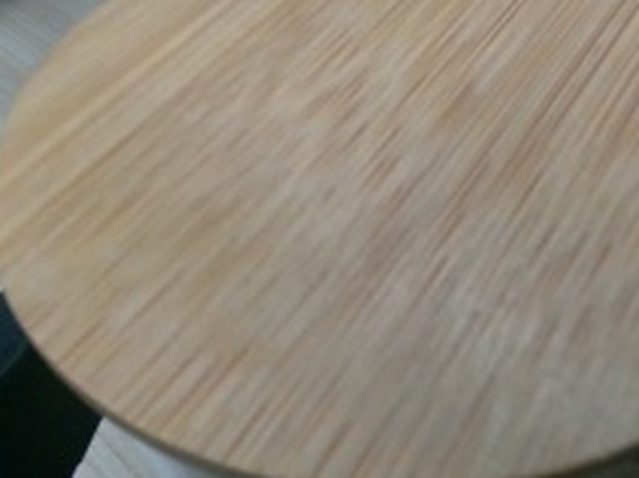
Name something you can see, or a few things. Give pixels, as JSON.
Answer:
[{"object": "round wooden lid", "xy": [407, 204]}]

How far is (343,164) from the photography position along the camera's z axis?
0.209ft

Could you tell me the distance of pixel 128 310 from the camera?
54 millimetres

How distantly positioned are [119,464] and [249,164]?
0.285ft

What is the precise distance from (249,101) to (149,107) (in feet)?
0.04

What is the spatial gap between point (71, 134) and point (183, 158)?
0.01m

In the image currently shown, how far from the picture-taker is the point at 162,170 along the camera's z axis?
6.4 cm

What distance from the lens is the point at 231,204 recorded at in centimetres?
6.1

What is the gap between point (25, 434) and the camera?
0.07 m

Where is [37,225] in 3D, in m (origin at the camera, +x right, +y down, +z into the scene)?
(-0.026, -0.001, 0.060)

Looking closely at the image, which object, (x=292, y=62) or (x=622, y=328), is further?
(x=292, y=62)

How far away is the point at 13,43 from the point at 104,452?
157mm

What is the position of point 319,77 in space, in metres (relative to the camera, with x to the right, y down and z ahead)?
(0.000, -0.018, 0.072)

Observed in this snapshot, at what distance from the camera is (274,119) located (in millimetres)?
68

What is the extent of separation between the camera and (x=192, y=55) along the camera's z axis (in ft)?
0.25

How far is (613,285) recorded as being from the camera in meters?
0.06
